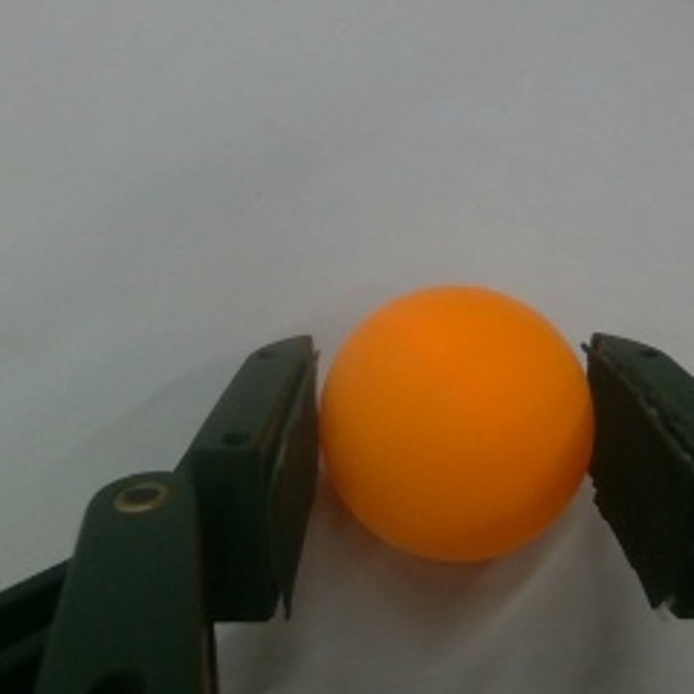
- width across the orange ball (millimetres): 33
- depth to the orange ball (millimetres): 69
